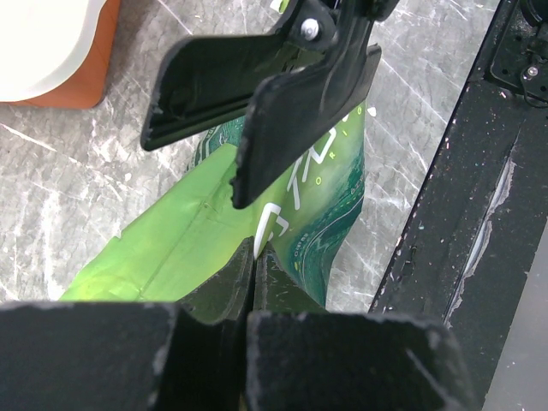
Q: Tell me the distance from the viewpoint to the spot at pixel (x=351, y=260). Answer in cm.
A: Maybe 30.6 centimetres.
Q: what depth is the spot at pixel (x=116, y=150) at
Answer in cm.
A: Maybe 32.0 centimetres.
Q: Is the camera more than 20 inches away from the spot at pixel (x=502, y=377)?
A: No
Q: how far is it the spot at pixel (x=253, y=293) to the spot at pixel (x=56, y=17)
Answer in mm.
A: They're about 235 millimetres apart.
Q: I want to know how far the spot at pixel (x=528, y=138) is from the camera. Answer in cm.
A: I'd say 32.2 centimetres.
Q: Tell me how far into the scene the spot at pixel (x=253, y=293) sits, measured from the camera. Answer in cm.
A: About 9.6 centimetres from the camera.
